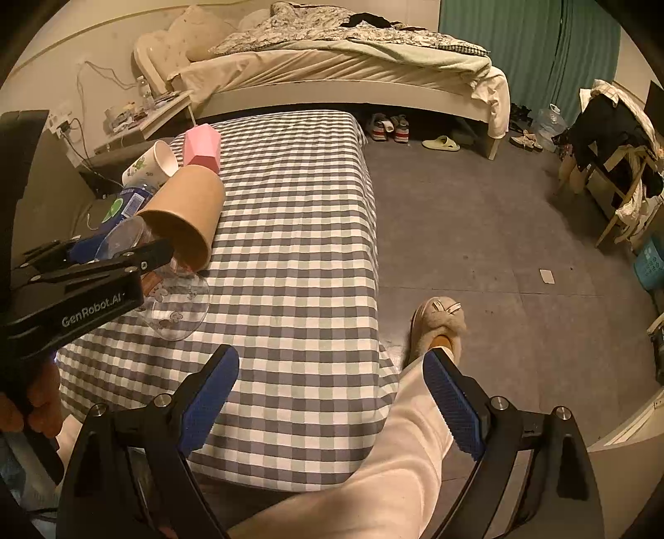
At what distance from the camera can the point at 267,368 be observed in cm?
17.9

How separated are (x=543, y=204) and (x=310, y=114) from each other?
1400mm

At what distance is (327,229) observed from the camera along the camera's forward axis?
0.824 ft

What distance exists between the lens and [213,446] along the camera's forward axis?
0.144 m

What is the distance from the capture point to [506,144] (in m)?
1.415

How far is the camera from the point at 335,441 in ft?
0.489

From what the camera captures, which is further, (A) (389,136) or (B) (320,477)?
(A) (389,136)

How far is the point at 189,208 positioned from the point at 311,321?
0.459 ft

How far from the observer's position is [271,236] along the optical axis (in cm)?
24.9

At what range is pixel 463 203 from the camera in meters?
1.012

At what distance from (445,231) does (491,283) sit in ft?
0.903

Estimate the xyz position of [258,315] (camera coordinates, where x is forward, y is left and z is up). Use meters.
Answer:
(0.203, 0.060, -0.030)

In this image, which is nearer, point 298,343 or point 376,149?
point 298,343

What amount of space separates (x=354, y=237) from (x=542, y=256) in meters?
1.093

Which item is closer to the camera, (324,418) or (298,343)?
(324,418)

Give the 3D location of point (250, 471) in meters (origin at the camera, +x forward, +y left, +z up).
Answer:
(0.135, 0.057, -0.135)

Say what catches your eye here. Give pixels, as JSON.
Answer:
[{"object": "cluttered chair", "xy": [613, 140]}]

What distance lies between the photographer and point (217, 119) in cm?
121.1
